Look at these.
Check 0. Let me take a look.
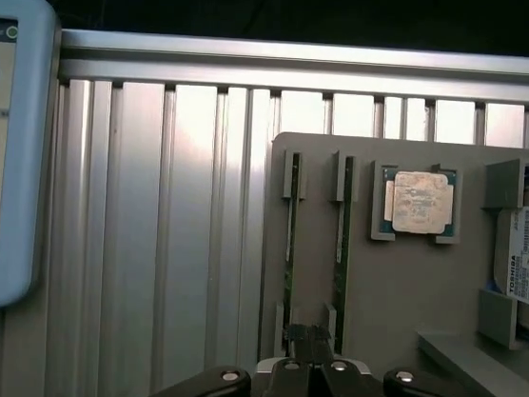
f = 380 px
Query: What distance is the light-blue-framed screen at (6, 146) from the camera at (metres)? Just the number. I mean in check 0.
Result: 0.254
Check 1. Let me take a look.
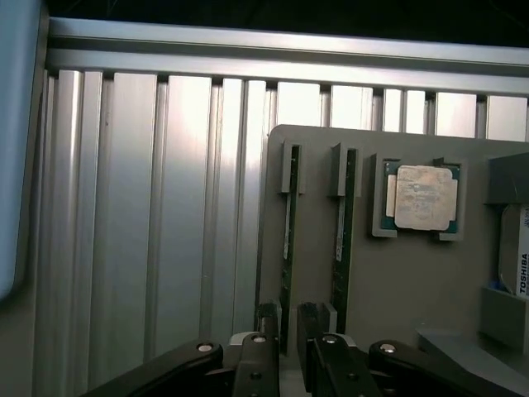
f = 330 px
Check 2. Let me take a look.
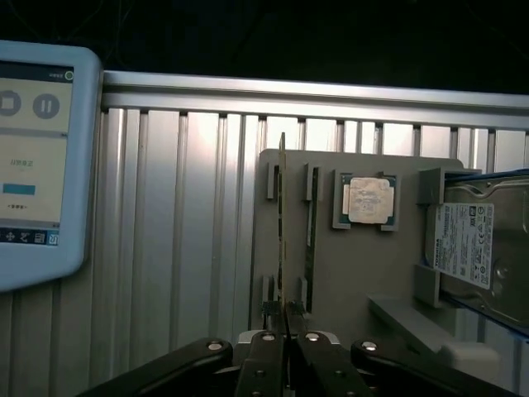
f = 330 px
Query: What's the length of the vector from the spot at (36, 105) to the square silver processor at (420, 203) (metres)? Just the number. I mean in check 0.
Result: 0.271
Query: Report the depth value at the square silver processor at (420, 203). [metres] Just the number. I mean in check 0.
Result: 0.261
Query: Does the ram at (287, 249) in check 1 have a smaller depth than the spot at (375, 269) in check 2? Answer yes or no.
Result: Yes
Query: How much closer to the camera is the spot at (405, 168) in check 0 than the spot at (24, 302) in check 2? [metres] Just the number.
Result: 0.049
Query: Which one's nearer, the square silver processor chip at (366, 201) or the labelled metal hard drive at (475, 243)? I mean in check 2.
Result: labelled metal hard drive
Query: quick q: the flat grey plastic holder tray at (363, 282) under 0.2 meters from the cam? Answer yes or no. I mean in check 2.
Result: No
